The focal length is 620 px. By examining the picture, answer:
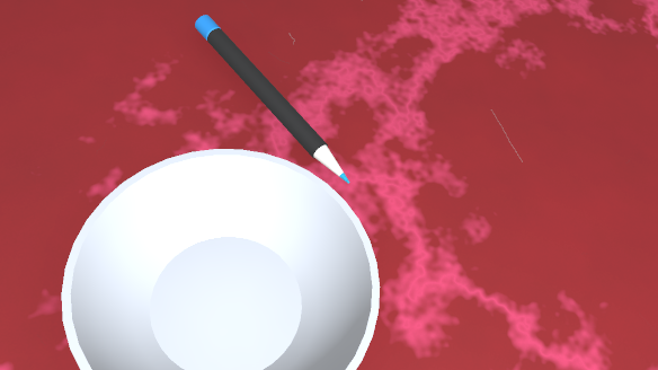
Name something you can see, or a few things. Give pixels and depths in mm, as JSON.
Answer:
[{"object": "pen", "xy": [268, 94], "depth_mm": 303}, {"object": "bowl", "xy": [221, 279], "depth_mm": 256}]

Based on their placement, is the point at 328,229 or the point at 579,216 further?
the point at 579,216

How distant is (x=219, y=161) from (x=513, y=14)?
218mm

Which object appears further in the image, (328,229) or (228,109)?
(228,109)

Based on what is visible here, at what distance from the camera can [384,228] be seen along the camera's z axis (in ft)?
0.934

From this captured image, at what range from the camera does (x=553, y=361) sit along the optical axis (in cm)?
26.4

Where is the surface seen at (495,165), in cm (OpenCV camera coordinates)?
(8.4, -1.0, 31.3)

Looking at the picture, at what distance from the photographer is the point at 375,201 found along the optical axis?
0.292 meters

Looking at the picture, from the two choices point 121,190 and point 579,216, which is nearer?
point 121,190

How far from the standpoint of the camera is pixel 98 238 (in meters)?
0.234

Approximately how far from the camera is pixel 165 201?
0.834 ft

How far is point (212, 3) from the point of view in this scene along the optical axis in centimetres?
34.1

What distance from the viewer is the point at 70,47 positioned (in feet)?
1.021

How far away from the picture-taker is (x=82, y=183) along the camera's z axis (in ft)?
0.899

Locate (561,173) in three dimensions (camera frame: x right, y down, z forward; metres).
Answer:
(0.120, -0.006, 0.317)

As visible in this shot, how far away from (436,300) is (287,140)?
0.340 ft

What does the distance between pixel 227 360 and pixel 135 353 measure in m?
0.034

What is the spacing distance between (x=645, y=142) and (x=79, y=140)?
11.49 inches
